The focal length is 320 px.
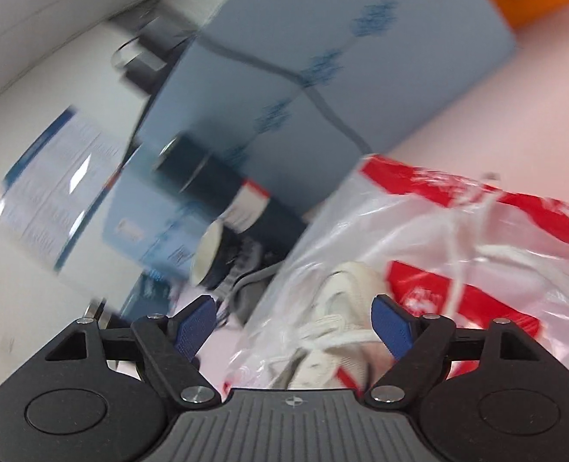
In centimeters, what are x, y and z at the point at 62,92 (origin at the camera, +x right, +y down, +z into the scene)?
(-198.5, -121.0, 217.7)

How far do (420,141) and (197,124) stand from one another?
0.958 ft

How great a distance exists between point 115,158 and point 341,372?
269.6 cm

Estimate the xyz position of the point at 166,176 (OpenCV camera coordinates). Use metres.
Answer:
(-0.147, -0.067, 0.380)

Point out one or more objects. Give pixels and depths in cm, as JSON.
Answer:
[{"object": "sneaker", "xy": [345, 302], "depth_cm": 23.7}]

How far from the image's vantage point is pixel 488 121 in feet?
0.907

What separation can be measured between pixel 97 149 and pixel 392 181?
2.636 metres

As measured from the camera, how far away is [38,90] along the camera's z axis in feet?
6.621

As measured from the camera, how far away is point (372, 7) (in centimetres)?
27.8

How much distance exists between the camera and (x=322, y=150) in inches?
16.49

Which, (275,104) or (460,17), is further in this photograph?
(275,104)

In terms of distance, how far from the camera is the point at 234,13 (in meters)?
0.302

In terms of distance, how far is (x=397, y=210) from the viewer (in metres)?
0.293

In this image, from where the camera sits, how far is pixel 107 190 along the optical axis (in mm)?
2251

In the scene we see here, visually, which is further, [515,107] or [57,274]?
[57,274]

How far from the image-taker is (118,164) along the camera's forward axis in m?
2.374

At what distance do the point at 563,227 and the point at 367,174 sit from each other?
227 mm

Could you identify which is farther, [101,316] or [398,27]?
[101,316]
